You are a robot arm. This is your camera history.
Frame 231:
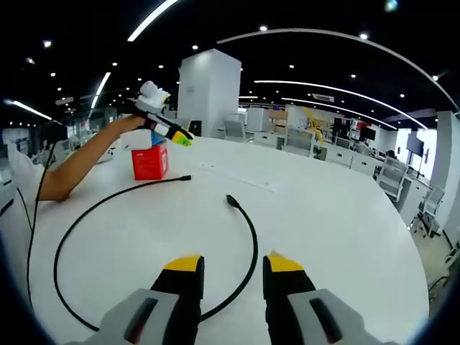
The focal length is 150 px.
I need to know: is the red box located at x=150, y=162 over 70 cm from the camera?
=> No
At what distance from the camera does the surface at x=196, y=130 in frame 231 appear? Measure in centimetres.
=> Measured from the camera, the surface at x=196, y=130 in frame 231 is 266.8 cm away.
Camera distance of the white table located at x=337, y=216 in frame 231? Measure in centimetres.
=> In camera coordinates, the white table located at x=337, y=216 in frame 231 has a depth of 26.9 cm.
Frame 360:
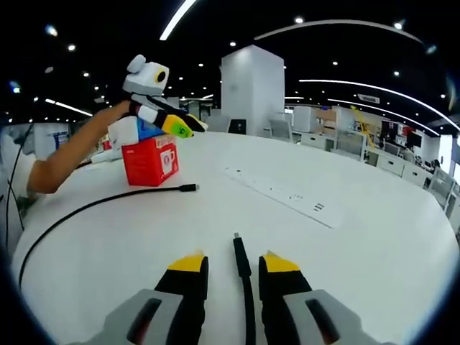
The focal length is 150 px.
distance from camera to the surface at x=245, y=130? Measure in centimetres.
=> Looking through the camera, the surface at x=245, y=130 is about 256.1 cm away.
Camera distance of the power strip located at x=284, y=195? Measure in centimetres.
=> The range from the camera to the power strip located at x=284, y=195 is 24.1 cm.
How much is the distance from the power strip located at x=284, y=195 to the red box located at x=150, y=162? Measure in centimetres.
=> The straight-line distance between the power strip located at x=284, y=195 and the red box located at x=150, y=162 is 24.4 cm.
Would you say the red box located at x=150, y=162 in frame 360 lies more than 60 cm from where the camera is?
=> No
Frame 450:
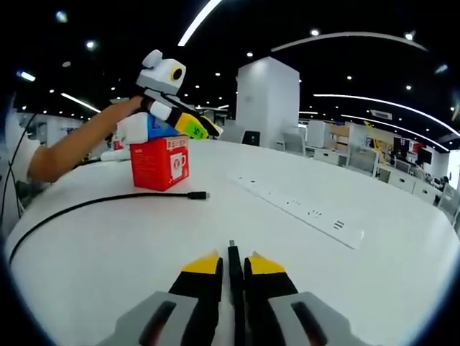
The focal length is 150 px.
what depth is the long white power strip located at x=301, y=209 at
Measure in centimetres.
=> The distance between the lens and the long white power strip located at x=301, y=209 is 21.2 cm.
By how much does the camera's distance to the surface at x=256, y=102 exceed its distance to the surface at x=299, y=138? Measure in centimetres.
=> Relative to the surface at x=299, y=138, the surface at x=256, y=102 is further back by 54.5 cm.
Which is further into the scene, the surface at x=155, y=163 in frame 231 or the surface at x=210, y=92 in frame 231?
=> Between the surface at x=155, y=163 in frame 231 and the surface at x=210, y=92 in frame 231, the greater distance from the camera belongs to the surface at x=210, y=92 in frame 231.
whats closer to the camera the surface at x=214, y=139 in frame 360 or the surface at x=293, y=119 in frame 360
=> Between the surface at x=293, y=119 in frame 360 and the surface at x=214, y=139 in frame 360, the nearer to the camera turns out to be the surface at x=214, y=139 in frame 360.
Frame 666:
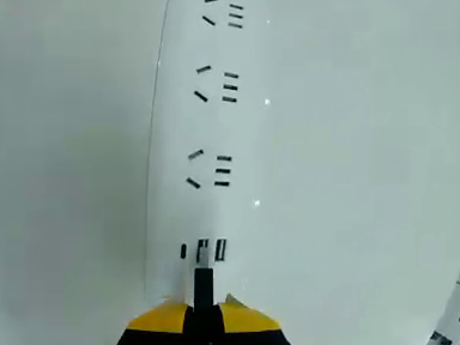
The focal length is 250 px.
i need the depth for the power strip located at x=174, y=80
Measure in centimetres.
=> By my estimate, the power strip located at x=174, y=80 is 11.0 cm from the camera.
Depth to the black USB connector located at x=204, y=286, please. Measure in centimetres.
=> From the viewpoint of this photo, the black USB connector located at x=204, y=286 is 10.4 cm away.
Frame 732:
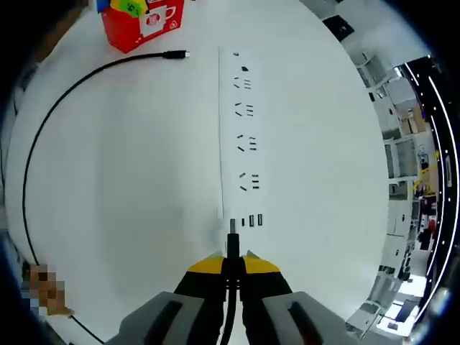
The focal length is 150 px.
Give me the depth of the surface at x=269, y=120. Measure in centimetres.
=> The camera depth at the surface at x=269, y=120 is 17.0 cm.
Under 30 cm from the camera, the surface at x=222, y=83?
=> Yes
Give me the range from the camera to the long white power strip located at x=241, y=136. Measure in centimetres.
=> The camera is separated from the long white power strip located at x=241, y=136 by 15.7 cm.
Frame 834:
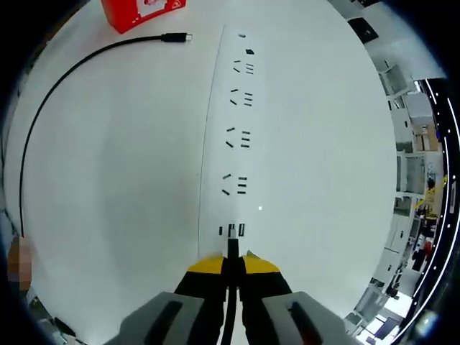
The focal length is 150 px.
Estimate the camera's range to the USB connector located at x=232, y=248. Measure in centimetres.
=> Measured from the camera, the USB connector located at x=232, y=248 is 10.8 cm away.
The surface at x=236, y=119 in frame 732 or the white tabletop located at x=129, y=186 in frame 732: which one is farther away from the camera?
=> Of the surface at x=236, y=119 in frame 732 and the white tabletop located at x=129, y=186 in frame 732, the more distant from the viewpoint is the surface at x=236, y=119 in frame 732.
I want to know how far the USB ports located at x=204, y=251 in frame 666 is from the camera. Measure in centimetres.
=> The camera sees the USB ports located at x=204, y=251 in frame 666 at a depth of 12.6 cm.
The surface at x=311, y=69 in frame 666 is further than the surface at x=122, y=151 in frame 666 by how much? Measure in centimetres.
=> The difference in camera distance, the surface at x=311, y=69 in frame 666 minus the surface at x=122, y=151 in frame 666, is 2.9 cm.
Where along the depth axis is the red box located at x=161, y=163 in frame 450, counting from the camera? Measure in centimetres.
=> Along the camera's viewing axis, the red box located at x=161, y=163 in frame 450 is 24.0 cm out.
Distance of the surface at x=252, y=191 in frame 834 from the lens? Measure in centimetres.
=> The range from the camera to the surface at x=252, y=191 in frame 834 is 13.7 cm.
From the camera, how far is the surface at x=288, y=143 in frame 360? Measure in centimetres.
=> The surface at x=288, y=143 in frame 360 lies at roughly 79.7 cm from the camera.
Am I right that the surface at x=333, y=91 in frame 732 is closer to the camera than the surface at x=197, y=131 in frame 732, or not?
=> No
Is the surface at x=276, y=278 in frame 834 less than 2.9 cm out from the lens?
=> No
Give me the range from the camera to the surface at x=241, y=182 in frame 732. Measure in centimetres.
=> The camera sees the surface at x=241, y=182 in frame 732 at a depth of 15.4 cm.
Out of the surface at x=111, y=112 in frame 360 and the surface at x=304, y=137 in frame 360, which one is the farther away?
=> Comparing the surface at x=111, y=112 in frame 360 with the surface at x=304, y=137 in frame 360, the object at greater depth is the surface at x=304, y=137 in frame 360.
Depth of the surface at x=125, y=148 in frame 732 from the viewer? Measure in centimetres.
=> From the lens, the surface at x=125, y=148 in frame 732 is about 12.2 cm away.
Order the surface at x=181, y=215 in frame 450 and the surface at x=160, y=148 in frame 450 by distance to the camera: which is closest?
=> Between the surface at x=181, y=215 in frame 450 and the surface at x=160, y=148 in frame 450, the one that comes first in depth is the surface at x=181, y=215 in frame 450.
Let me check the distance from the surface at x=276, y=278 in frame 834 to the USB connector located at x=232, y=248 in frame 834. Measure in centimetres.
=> The 3D distance between the surface at x=276, y=278 in frame 834 and the USB connector located at x=232, y=248 in frame 834 comes to 4.8 cm.
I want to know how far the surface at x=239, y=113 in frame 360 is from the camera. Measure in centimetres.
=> Looking through the camera, the surface at x=239, y=113 in frame 360 is about 270.3 cm away.
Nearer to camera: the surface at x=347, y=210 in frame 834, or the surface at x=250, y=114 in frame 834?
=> Comparing the surface at x=347, y=210 in frame 834 and the surface at x=250, y=114 in frame 834, the smaller distance from the camera belongs to the surface at x=250, y=114 in frame 834.
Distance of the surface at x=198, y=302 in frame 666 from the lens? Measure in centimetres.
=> From where the picture was taken, the surface at x=198, y=302 in frame 666 is about 9.9 cm away.
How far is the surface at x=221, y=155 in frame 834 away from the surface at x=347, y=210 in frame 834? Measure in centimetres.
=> Between the surface at x=221, y=155 in frame 834 and the surface at x=347, y=210 in frame 834, the distance is 20.5 cm.
